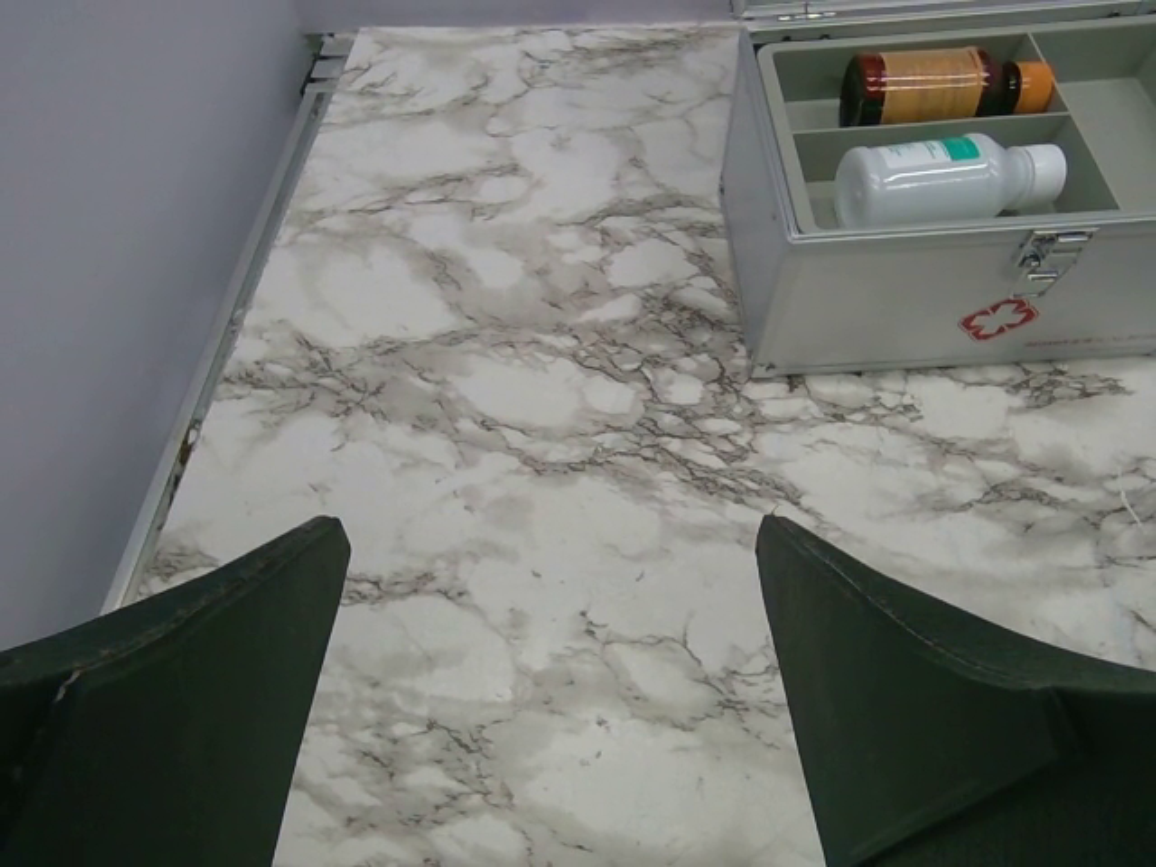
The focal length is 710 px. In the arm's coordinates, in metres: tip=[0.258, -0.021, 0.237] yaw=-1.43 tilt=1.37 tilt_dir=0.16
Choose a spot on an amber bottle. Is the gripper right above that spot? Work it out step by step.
Amber bottle: at (931, 82)
Spot straight below the gripper: (598, 699)
Gap right in the picture: about 0.178 m
Gap up in the picture: about 0.278 m
Picture right, in the arm's axes = (cos(yaw), sin(yaw)) = (cos(-1.43), sin(-1.43)) = (0.140, -0.990)
Picture up, in the arm's axes = (-sin(yaw), cos(yaw)) = (0.990, 0.140)
Move = gap right * picture right + gap up * picture up = 0.178 * (0.140, -0.990) + 0.278 * (0.990, 0.140) = (0.300, -0.137) m
Goal = tip + move = (0.258, -0.021) + (0.300, -0.137) = (0.558, -0.158) m
Distance to move = sqrt(0.300^2 + (-0.137)^2) = 0.330 m
Lined up (within 0.02 m)? 0.330 >= 0.02, so no
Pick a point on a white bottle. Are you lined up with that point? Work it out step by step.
White bottle: at (940, 177)
Spot straight below the gripper: (598, 699)
Gap right in the picture: about 0.167 m
Gap up in the picture: about 0.209 m
Picture right, in the arm's axes = (cos(yaw), sin(yaw)) = (cos(-1.43), sin(-1.43)) = (0.140, -0.990)
Picture up, in the arm's axes = (-sin(yaw), cos(yaw)) = (0.990, 0.140)
Move = gap right * picture right + gap up * picture up = 0.167 * (0.140, -0.990) + 0.209 * (0.990, 0.140) = (0.230, -0.136) m
Goal = tip + move = (0.258, -0.021) + (0.230, -0.136) = (0.488, -0.157) m
Distance to move = sqrt(0.230^2 + (-0.136)^2) = 0.267 m
Lined up (within 0.02 m)? 0.267 >= 0.02, so no
